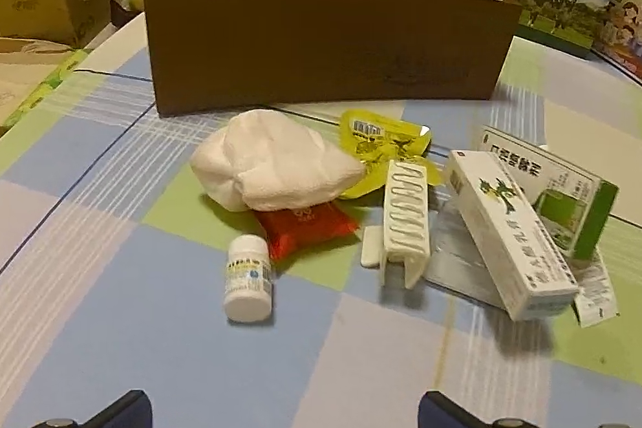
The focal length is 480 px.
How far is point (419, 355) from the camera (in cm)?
27.6
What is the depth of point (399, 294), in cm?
30.2
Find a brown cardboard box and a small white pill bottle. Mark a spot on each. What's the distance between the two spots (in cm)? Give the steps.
Brown cardboard box: at (258, 14), depth ~ 33.9 cm
Small white pill bottle: at (247, 274), depth ~ 27.2 cm
Gap in the image plane ~ 20.6 cm
Depth gap = 33.9 - 27.2 = 6.7 cm
Total distance = sqrt(gap in the image plane**2 + depth gap**2) = sqrt(20.6**2 + 6.7**2) = 21.7 cm
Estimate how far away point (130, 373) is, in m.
0.26
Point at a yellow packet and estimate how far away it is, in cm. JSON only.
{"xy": [377, 139], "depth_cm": 38.7}
